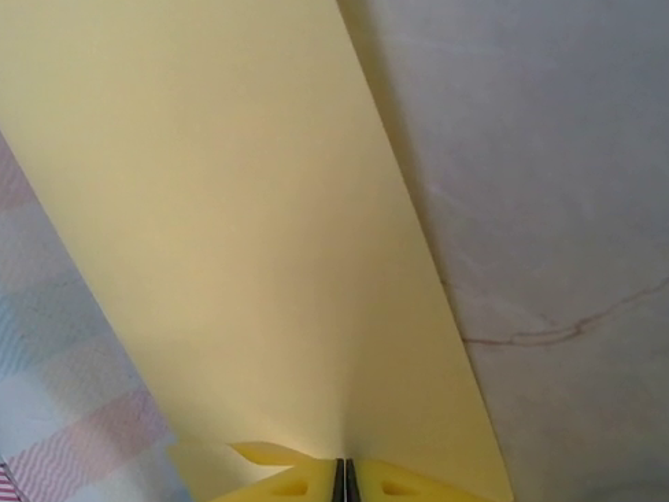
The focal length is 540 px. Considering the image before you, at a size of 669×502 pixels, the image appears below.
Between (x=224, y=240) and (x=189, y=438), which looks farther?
(x=189, y=438)

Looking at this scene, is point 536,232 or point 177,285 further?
point 177,285

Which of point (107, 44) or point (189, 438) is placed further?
point (189, 438)

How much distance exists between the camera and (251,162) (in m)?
0.077

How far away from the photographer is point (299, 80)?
0.066 m

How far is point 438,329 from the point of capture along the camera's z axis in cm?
6.6

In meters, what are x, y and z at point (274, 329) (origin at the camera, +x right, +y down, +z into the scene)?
(-0.010, 0.013, 0.090)

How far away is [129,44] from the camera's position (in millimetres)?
88

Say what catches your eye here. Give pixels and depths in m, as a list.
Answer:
- sheet [222, 226]: 0.089 m

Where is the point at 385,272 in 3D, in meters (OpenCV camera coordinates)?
(0.006, 0.003, 0.068)

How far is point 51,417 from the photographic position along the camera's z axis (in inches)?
10.44

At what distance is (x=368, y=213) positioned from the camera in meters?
0.066

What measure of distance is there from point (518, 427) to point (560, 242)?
0.98 inches

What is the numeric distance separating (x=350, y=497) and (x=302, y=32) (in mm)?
63

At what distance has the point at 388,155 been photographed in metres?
0.062

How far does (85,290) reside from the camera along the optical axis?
0.153 metres

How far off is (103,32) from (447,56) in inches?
2.61

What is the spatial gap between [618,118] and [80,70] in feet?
0.315
